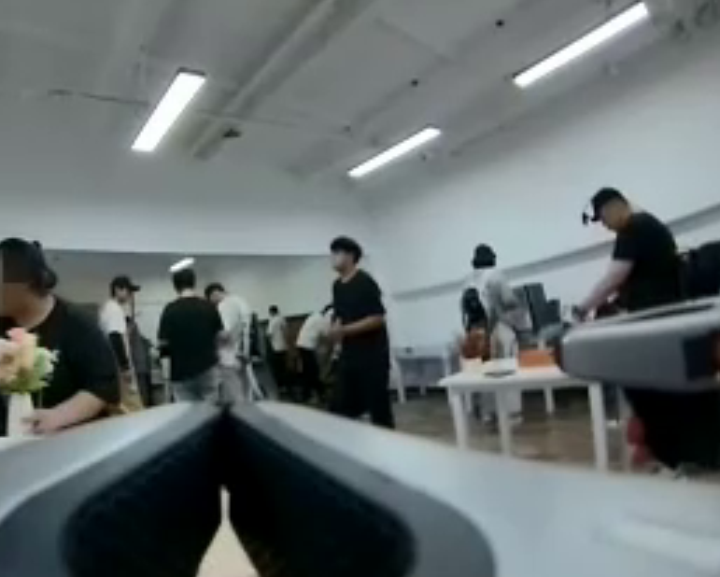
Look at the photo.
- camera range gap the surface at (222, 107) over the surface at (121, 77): 88 cm.
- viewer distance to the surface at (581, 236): 474 cm.
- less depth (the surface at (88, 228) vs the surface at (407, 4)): The surface at (407, 4).
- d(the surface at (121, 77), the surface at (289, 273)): 364 cm.
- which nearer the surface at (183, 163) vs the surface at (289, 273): The surface at (183, 163).
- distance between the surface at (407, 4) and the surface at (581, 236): 314 cm.
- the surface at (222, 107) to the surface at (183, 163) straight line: 93 cm.
